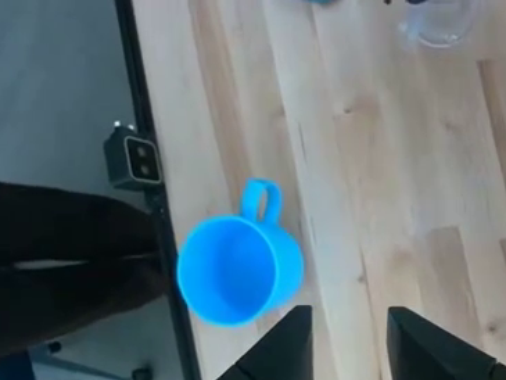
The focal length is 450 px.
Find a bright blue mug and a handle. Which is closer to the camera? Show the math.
Bright blue mug: pixel (241, 264), depth ≈ 43.8 cm
Handle: pixel (259, 186), depth ≈ 36.1 cm
Depths: 36.1 < 43.8
Answer: handle
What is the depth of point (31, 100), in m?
1.50
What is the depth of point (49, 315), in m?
0.89
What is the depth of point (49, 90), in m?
1.49
